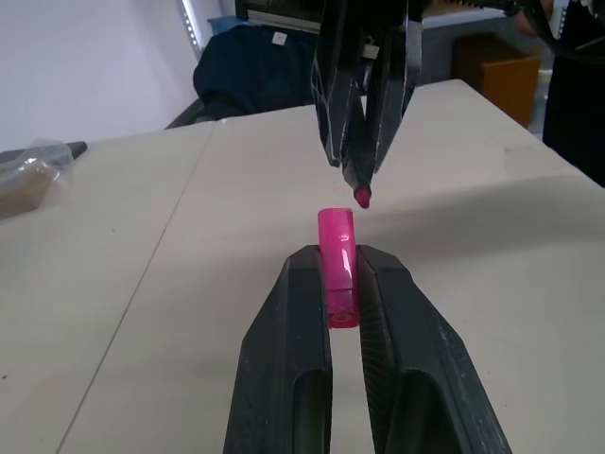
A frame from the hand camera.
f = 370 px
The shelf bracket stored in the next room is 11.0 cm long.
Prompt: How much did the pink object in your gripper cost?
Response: I can't tell its price from the photo.

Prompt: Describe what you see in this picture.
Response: My dark gripper fingers hold a bright pink cylindrical object above a pale table, while another dark gripper with a small pink tip points down towards it.

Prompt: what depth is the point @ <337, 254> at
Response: 9.3 centimetres

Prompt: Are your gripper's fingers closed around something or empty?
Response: They are closed around a pink object.

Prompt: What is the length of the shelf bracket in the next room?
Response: 11.0 cm

